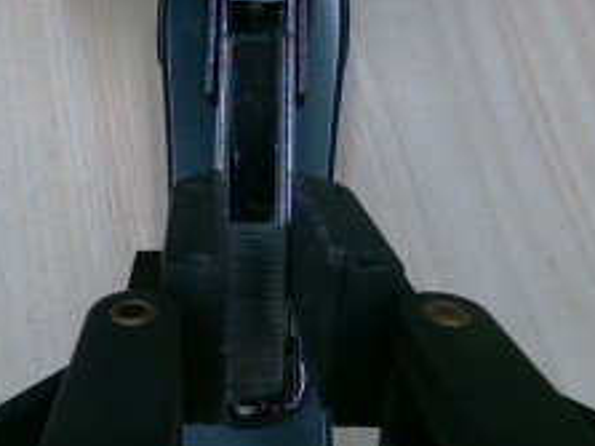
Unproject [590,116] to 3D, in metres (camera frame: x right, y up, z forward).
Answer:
(0.082, 0.031, 0.176)

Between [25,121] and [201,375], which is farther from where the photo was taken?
[25,121]

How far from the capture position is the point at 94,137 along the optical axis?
159 mm

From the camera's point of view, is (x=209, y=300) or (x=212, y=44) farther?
(x=212, y=44)

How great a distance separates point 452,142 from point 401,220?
2.7cm

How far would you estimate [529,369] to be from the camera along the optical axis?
66mm

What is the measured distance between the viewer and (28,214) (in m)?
0.154

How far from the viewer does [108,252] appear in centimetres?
15.5

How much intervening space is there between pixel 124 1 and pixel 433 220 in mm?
111

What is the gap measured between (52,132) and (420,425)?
0.434 ft

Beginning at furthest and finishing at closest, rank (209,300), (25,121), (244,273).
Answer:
(25,121)
(244,273)
(209,300)

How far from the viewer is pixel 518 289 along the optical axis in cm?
16.6

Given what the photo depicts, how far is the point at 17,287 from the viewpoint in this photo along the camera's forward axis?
150mm

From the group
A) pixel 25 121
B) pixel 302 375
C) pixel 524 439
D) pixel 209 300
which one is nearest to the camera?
pixel 524 439

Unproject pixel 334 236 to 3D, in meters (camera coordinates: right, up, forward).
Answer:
(0.005, -0.002, 0.084)

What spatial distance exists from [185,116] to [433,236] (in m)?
0.075

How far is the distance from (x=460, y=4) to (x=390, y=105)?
0.129 ft

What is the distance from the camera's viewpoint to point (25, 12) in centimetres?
16.3

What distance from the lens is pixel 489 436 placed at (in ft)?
0.182

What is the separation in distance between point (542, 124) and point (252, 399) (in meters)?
0.115

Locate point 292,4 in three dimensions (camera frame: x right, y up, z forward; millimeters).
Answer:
(-1, 50, 130)

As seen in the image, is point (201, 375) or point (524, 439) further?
point (201, 375)

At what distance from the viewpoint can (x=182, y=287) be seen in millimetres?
75
